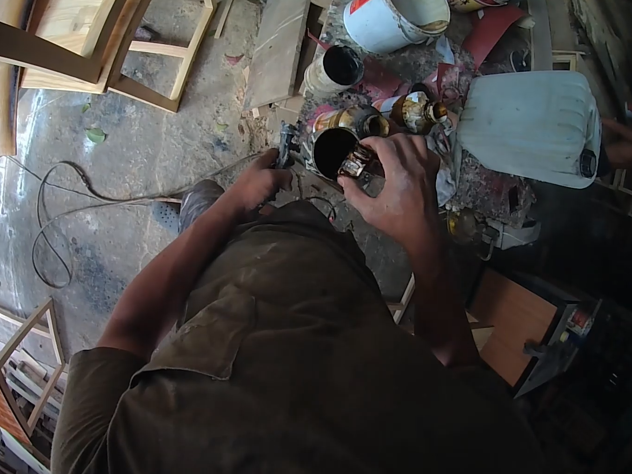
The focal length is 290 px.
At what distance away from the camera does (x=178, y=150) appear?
43.77 inches

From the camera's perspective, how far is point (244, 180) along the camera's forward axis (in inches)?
16.03

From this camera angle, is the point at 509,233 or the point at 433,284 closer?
the point at 433,284

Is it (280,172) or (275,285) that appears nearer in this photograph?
(275,285)

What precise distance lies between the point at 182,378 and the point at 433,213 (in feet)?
1.035

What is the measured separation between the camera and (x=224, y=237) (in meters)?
0.407

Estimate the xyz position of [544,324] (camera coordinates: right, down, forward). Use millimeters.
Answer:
(1597, 599, 1442)

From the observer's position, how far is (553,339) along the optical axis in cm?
138.1

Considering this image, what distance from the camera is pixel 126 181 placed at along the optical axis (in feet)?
3.587

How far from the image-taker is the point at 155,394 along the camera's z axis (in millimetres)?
163

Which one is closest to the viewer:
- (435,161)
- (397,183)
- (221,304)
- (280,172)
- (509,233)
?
(221,304)

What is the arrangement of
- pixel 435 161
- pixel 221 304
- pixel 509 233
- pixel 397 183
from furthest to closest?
pixel 509 233 → pixel 435 161 → pixel 397 183 → pixel 221 304

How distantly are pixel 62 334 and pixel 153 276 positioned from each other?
5.400 ft

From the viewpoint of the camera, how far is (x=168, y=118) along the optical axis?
106.7 cm

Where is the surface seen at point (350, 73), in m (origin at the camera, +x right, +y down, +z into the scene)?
(0.073, -0.338, 0.520)

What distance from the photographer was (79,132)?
96.3 cm

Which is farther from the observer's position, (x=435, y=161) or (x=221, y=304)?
(x=435, y=161)

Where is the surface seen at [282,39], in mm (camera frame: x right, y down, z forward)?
(-117, -717, 852)

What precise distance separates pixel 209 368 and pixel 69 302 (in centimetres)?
165.1

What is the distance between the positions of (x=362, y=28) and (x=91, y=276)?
5.221 ft

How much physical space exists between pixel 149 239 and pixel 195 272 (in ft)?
3.327

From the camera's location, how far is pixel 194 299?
0.349 metres

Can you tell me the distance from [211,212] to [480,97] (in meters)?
0.781
